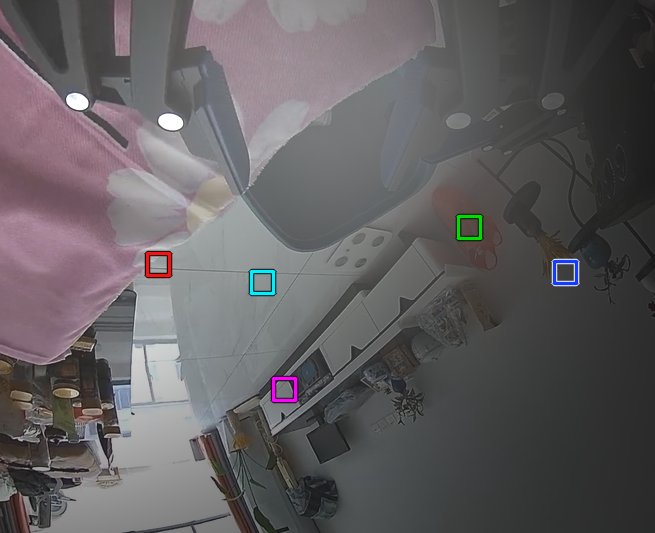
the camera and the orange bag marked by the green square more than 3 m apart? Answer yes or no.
no
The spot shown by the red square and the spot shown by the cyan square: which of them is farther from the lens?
the spot shown by the cyan square
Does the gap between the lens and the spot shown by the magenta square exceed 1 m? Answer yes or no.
yes
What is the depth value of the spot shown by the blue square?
1.22 m
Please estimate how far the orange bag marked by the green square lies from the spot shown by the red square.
1.29 m
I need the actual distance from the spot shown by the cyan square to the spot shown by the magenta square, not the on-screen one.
1.12 m
